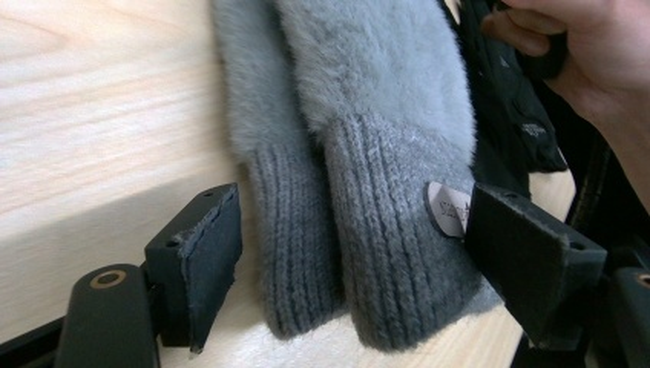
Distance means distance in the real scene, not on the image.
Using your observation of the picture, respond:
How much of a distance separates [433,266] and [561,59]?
0.199 metres

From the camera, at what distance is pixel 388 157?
115 millimetres

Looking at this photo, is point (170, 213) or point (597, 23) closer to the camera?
point (170, 213)

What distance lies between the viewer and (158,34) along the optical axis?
0.127 m

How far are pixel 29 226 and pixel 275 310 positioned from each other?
0.244ft

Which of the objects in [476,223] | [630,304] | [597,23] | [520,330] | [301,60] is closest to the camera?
[630,304]

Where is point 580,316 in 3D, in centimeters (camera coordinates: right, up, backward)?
(5.3, -2.7, -6.8)

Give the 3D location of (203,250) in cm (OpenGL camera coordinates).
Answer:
(-2.7, -1.5, -7.4)

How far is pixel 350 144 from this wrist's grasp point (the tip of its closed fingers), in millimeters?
21

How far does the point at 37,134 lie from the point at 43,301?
47 millimetres

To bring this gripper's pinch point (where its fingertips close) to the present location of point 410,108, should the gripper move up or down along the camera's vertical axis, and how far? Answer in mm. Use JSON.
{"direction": "up", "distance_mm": 36}

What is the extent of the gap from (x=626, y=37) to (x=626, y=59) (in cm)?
1.3

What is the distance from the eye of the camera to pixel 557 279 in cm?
6.7

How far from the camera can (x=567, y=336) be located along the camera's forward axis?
70 millimetres

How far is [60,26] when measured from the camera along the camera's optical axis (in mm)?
107

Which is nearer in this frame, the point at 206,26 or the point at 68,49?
the point at 68,49

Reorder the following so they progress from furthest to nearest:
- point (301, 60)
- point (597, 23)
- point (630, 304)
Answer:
point (597, 23) > point (301, 60) > point (630, 304)

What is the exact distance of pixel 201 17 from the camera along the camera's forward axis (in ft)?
0.463

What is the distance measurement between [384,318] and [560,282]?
5.0 centimetres

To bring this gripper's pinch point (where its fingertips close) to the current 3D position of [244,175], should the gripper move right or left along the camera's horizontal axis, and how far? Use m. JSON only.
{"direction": "left", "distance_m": 0.042}

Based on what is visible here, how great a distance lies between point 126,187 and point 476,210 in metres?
0.106

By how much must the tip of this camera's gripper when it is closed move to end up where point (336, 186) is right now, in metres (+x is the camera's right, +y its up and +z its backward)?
(-0.006, 0.007, -0.002)

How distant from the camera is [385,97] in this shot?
0.124 m

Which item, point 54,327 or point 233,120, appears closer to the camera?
point 54,327

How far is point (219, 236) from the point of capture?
83 millimetres

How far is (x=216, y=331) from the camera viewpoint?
0.110 metres

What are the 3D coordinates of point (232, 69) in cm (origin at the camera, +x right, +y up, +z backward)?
(-3.8, 4.7, -13.7)
